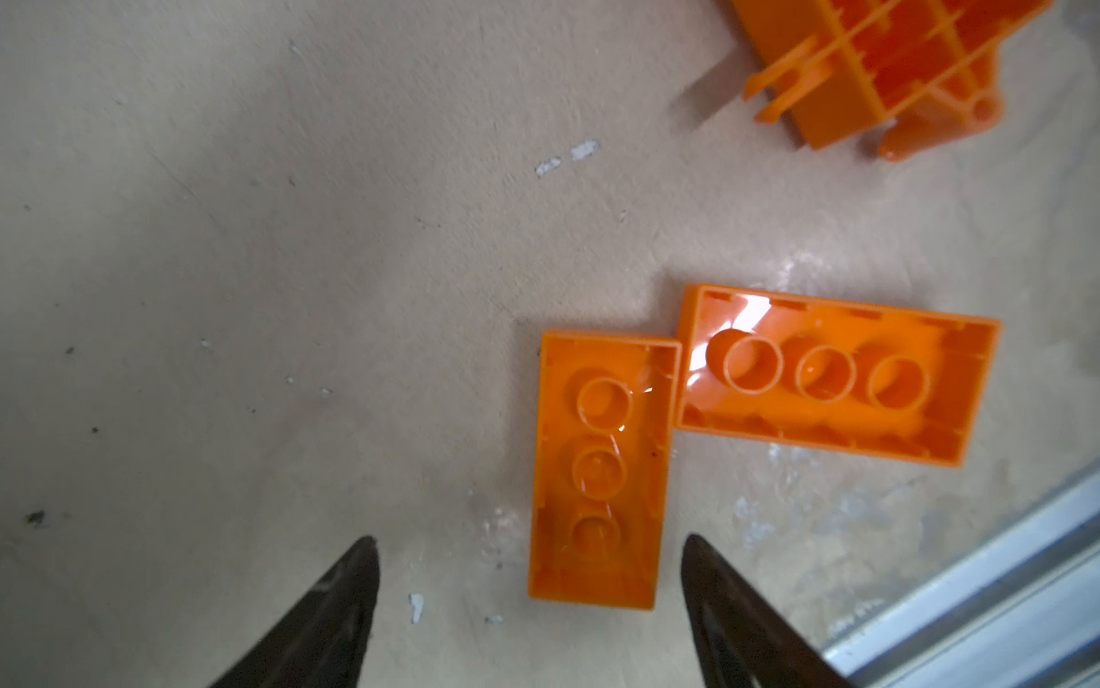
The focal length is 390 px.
length the upside-down orange brick please
(in cm) A rough figure will do. Say it as you would aloud.
Six centimetres
Width across the upside-down orange brick, please. (in cm) A rough figure will do. Say it as you would aloud.
Three centimetres
